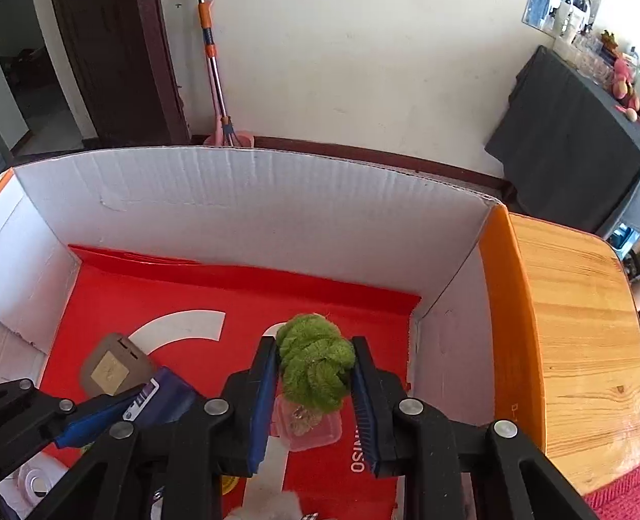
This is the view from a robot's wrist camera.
Input: What depth does the camera see the white cardboard wall at pixel column 236, row 195 at?
Output: ~14.1 cm
Input: What depth does the camera see the spot at pixel column 230, row 483 at?
Output: ~13.6 cm
Input: What depth does the camera see the spot at pixel column 419, row 390 at?
Output: ~16.5 cm
